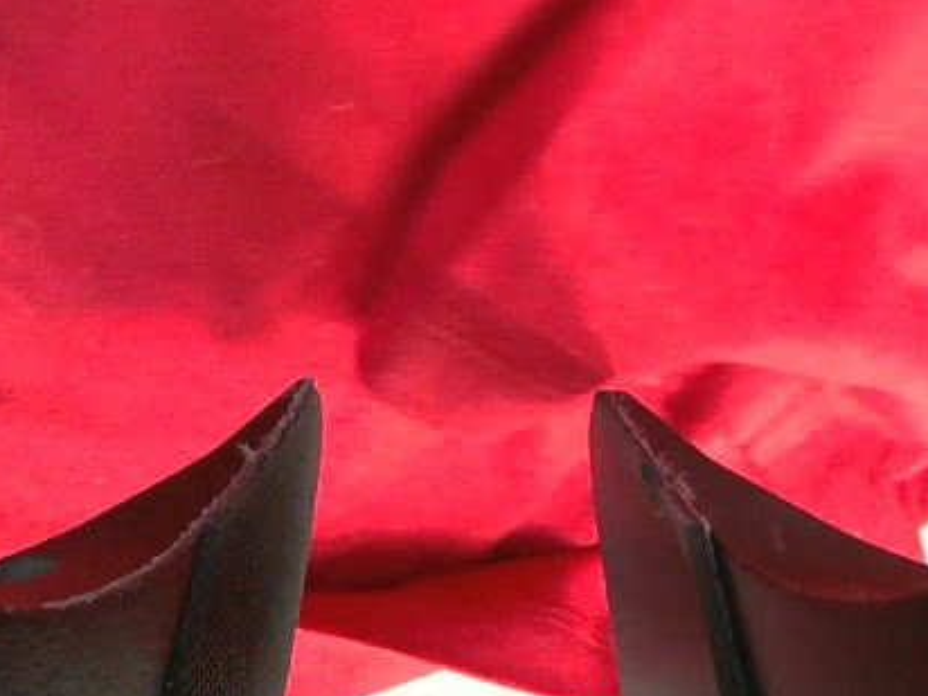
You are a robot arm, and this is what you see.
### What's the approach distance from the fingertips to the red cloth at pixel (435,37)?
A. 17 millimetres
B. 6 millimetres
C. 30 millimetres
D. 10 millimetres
C. 30 millimetres

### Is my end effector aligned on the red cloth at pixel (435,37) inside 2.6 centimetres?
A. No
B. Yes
A. No

